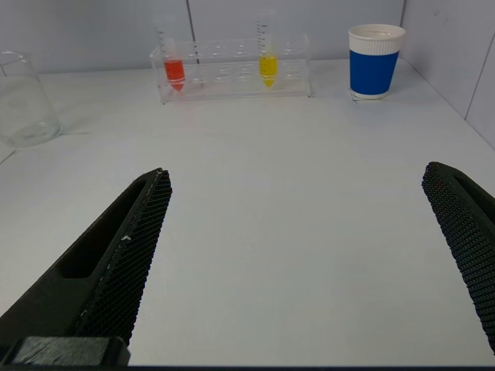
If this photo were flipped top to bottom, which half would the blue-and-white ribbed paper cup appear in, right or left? right
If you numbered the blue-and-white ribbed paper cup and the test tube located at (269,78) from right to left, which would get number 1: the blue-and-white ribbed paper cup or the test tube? the blue-and-white ribbed paper cup
